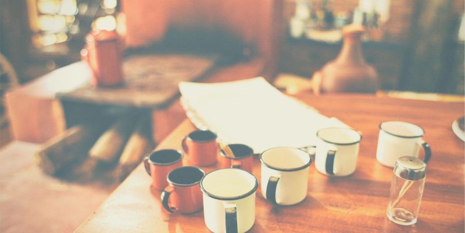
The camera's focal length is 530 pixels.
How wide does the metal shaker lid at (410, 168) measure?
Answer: 4.2 cm
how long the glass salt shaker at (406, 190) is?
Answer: 9.6 cm
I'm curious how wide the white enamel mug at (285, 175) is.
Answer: 8.2 cm
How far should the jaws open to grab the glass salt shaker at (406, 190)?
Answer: 4.6 cm
